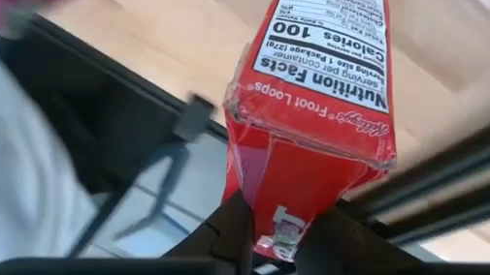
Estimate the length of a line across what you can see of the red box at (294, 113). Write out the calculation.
True size ≈ 4.3 cm
Endpoints: (226, 113), (392, 113)
Size in the image = 392 - 226 = 166 px
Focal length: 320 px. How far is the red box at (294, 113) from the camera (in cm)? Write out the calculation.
Distance = focal length × true size / size in the image = 320 × 4.3 / 166 = 8.3 cm
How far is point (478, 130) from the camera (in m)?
0.23
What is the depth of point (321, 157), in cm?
7.5
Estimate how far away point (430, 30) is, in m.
0.19
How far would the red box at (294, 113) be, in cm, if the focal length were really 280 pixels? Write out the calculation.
Distance = focal length × true size / size in the image = 280 × 4.3 / 166 = 7.3 cm
